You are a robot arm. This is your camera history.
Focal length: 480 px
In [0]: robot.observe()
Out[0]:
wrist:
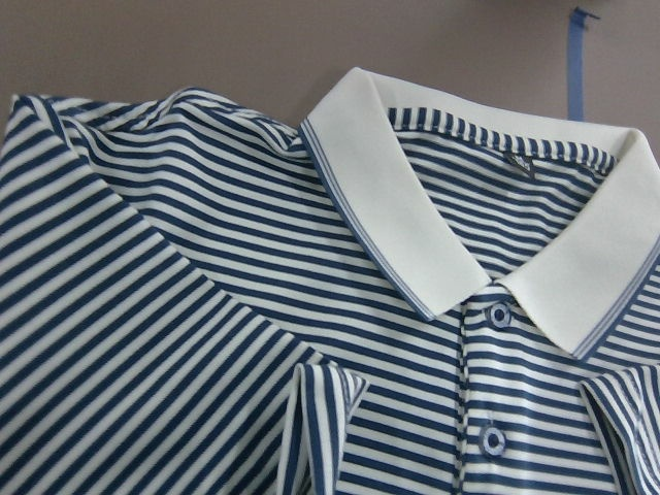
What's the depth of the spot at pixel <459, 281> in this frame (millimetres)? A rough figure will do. 197mm
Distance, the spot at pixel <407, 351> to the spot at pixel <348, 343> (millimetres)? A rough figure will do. 25mm
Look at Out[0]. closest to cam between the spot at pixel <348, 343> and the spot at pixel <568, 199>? the spot at pixel <348, 343>
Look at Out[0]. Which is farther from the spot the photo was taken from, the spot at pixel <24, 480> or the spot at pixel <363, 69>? the spot at pixel <363, 69>
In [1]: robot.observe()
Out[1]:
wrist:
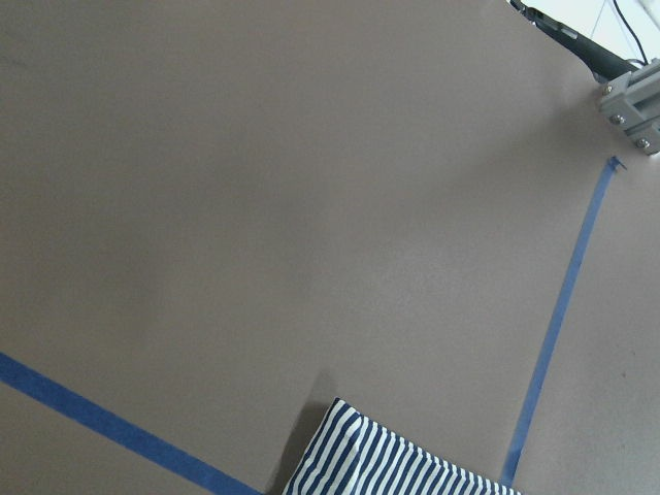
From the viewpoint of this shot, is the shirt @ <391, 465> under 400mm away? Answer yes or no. yes
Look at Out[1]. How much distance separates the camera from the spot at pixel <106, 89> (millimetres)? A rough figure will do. 246mm
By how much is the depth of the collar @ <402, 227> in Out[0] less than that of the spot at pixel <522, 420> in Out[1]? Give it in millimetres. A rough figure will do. 104mm
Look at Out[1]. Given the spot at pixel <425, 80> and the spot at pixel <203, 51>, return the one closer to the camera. the spot at pixel <203, 51>
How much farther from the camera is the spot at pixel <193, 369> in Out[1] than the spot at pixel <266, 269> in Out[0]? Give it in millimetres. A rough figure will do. 50mm
